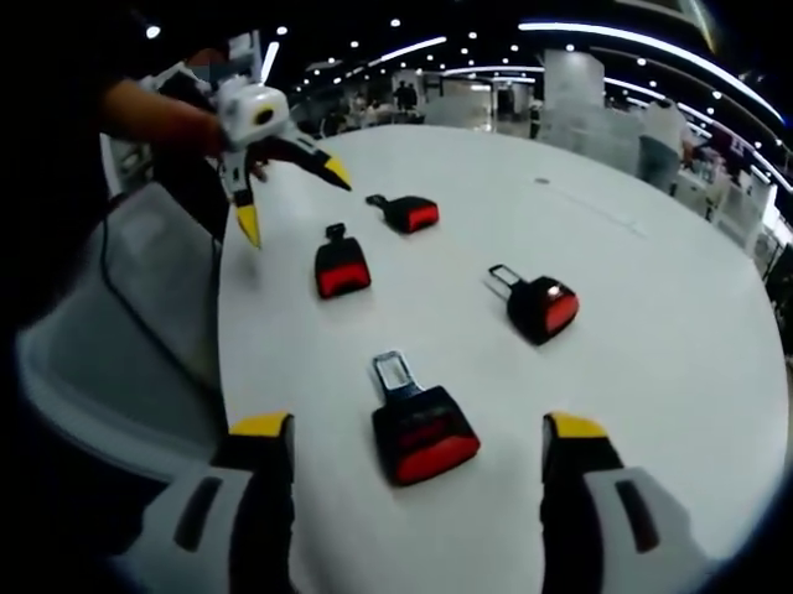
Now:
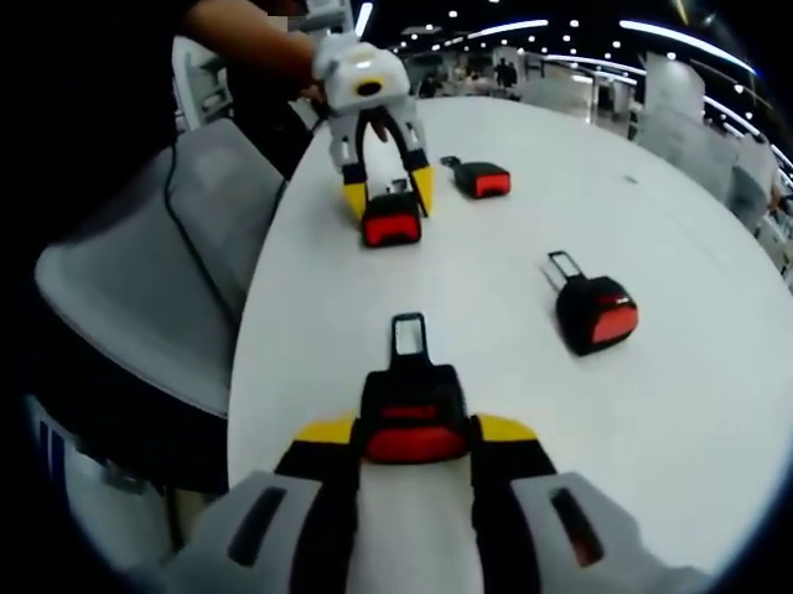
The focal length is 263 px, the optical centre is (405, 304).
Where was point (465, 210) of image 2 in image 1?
[400, 246]
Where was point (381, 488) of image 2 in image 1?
[411, 505]
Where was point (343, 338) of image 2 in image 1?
[329, 387]
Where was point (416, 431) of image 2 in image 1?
[432, 444]
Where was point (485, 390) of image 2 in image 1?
[470, 398]
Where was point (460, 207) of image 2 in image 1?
[395, 243]
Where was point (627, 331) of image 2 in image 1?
[572, 315]
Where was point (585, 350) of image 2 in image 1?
[541, 340]
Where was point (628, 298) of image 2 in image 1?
[567, 289]
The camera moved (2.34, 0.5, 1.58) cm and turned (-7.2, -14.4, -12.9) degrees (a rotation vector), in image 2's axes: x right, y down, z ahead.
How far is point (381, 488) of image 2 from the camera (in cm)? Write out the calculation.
Match in image 1: (411, 505)
Lens distortion: too large to triangulate
Estimated depth ~ 10.6 cm
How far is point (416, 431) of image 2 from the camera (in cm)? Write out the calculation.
Match in image 1: (432, 444)
Lens distortion: too large to triangulate
Estimated depth ~ 10.1 cm
